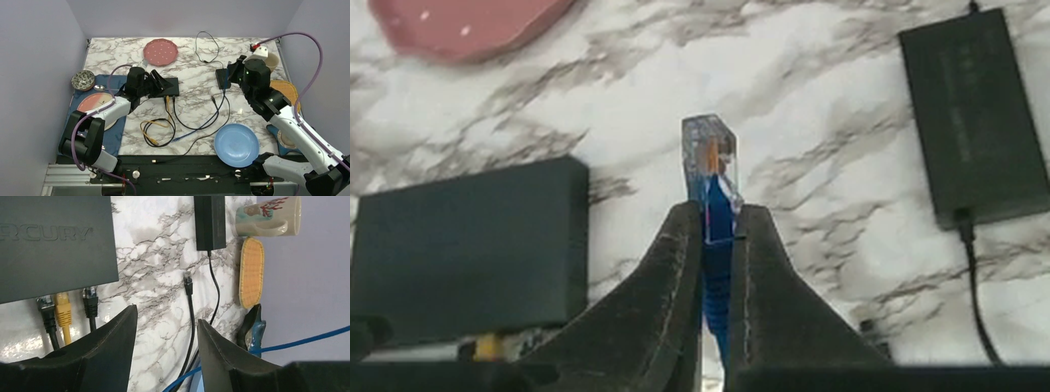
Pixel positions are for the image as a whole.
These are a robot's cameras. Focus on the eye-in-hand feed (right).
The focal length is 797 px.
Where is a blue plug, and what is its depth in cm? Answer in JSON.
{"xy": [708, 156], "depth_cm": 14.9}
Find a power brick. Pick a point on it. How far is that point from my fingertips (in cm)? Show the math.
Where the fingertips would meet: pixel (723, 229), depth ≈ 14.9 cm
Power brick: pixel (974, 115), depth ≈ 39.8 cm
Ahead = object depth − fingertip depth = 39.8 − 14.9 = 24.9 cm
Right of the fingertips ≈ 11.5 cm
Down from the fingertips ≈ -2.3 cm
Total distance = √(ahead² + right² + down²) = √(24.9² + 11.5² + (-2.3)²) = 27.5 cm
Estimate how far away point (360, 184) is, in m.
0.554
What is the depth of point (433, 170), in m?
0.538
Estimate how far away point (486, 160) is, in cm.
52.8
